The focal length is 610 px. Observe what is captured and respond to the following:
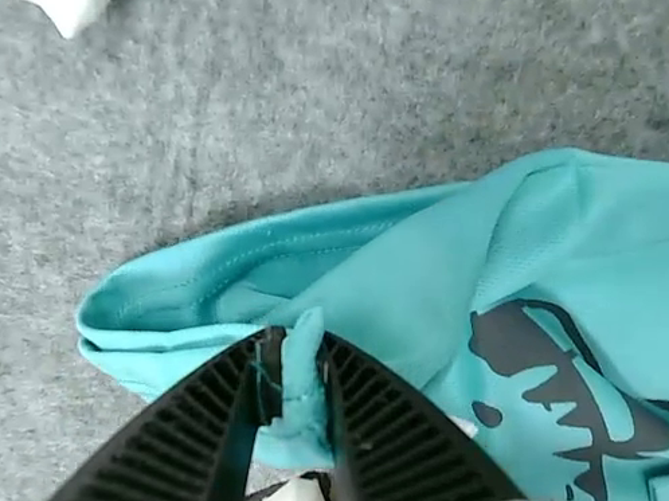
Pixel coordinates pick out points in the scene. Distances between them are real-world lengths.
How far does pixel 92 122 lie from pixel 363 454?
127mm

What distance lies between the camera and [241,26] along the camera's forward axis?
0.161m

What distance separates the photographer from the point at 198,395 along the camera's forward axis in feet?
0.355

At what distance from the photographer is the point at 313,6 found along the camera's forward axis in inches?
6.25

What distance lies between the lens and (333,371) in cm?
11.5

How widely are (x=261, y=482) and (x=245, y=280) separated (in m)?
0.102

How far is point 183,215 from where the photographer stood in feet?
0.606

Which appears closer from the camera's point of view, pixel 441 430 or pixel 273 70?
pixel 441 430

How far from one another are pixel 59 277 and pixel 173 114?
0.222 ft

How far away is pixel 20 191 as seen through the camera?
18.1 centimetres

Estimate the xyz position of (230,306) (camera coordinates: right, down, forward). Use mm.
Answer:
(-30, 16, 176)

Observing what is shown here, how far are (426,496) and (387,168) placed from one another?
10.9cm

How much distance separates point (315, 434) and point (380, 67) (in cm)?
9.8

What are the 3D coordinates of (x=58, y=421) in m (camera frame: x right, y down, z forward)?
(-0.100, 0.062, 0.220)

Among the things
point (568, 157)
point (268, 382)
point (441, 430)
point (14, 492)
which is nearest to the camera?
point (441, 430)

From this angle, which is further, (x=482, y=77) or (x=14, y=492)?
(x=14, y=492)

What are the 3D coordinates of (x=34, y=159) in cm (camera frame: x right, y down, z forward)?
(-8.8, -2.7, 17.6)

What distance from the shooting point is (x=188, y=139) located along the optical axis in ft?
0.572

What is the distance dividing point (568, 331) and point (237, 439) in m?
0.116

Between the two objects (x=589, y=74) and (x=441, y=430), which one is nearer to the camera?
(x=441, y=430)

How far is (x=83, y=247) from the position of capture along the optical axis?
0.189 metres

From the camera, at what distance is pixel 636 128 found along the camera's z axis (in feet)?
0.572

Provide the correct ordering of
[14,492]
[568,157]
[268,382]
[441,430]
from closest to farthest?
[441,430] → [268,382] → [568,157] → [14,492]
